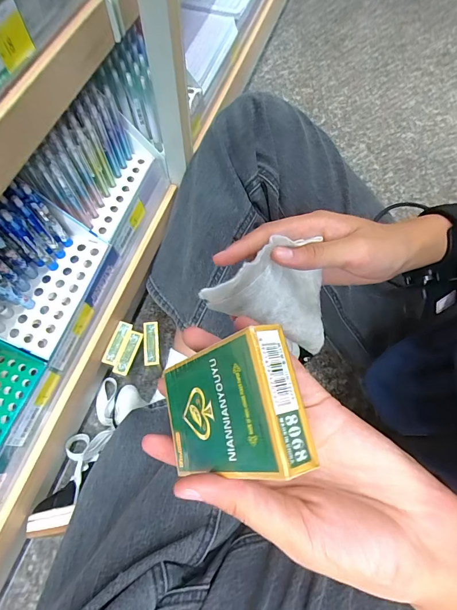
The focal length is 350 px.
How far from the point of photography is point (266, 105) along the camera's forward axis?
409 mm

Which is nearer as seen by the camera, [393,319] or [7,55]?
[7,55]

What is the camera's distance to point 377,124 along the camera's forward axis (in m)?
0.745

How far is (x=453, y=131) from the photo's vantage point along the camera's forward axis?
2.425 ft

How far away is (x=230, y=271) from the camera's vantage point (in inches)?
17.00

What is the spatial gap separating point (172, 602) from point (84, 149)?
0.422m

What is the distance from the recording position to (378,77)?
2.613 feet

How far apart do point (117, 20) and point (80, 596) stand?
512 mm

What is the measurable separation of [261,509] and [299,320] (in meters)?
0.158

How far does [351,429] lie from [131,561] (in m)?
0.230

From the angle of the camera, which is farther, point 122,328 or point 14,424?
point 122,328

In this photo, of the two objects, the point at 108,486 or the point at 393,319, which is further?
the point at 393,319

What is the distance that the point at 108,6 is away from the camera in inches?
13.21

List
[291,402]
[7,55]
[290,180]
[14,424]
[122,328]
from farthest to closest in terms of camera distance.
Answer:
[122,328], [290,180], [14,424], [7,55], [291,402]

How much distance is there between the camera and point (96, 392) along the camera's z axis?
50.9 cm

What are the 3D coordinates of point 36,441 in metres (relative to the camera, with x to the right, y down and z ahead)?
(-0.211, 0.150, 0.389)

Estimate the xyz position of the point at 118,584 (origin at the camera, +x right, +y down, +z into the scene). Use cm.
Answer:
(-8.3, 21.2, 26.9)

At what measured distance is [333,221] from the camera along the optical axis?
25.5 centimetres

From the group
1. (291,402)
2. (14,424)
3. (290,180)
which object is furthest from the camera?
(290,180)

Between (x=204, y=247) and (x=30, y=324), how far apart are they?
216 millimetres

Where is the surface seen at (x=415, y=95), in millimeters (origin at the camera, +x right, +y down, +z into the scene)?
(412, -461, 780)

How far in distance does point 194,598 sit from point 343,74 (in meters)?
0.955

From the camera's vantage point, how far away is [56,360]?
381mm
